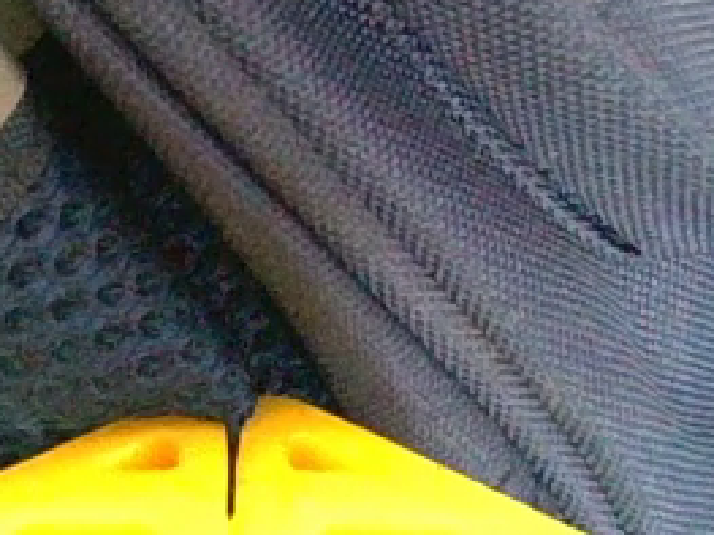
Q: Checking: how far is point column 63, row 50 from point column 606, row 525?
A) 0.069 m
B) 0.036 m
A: A)
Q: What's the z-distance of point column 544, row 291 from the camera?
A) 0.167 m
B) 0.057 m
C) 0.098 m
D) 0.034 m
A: C)
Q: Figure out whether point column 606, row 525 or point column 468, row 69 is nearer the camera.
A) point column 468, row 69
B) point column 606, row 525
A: A)
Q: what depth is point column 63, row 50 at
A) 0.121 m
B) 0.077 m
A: B)
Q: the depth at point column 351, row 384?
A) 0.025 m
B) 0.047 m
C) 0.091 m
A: C)
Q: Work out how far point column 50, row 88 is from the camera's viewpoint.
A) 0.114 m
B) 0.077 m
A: B)
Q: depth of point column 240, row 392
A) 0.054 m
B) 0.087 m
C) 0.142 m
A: B)
